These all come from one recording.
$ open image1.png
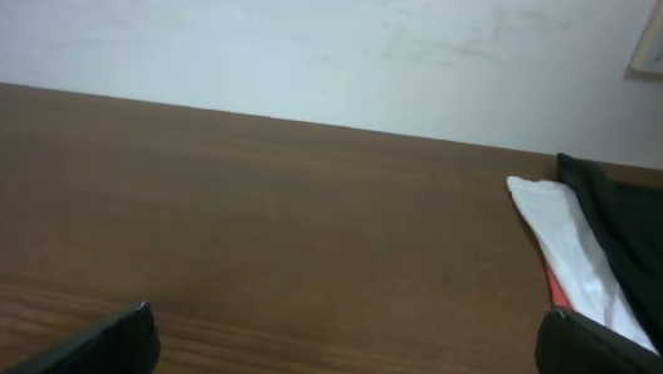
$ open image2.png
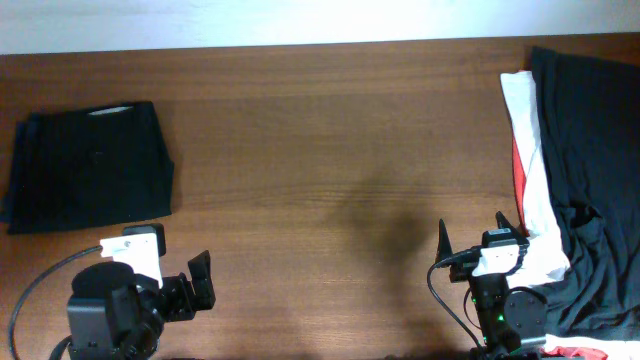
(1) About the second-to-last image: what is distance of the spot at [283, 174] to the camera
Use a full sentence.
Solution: Looking through the camera, the spot at [283, 174] is about 49.5 cm away.
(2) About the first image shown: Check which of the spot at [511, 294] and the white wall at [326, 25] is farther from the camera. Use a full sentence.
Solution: Comparing the white wall at [326, 25] and the spot at [511, 294], the more distant object is the white wall at [326, 25].
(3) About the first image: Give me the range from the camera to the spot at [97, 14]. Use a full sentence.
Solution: The range from the camera to the spot at [97, 14] is 59.4 cm.
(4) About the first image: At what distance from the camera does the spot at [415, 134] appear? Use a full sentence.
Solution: The depth of the spot at [415, 134] is 63.2 cm.
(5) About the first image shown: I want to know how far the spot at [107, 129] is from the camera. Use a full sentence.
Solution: The camera depth at the spot at [107, 129] is 55.8 cm.
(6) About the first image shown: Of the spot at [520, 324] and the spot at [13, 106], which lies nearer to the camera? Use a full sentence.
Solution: For the spot at [520, 324] versus the spot at [13, 106], closer to the camera is the spot at [520, 324].
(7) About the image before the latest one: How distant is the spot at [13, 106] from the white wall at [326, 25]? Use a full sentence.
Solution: The distance from the white wall at [326, 25] to the spot at [13, 106] is 46.5 cm.
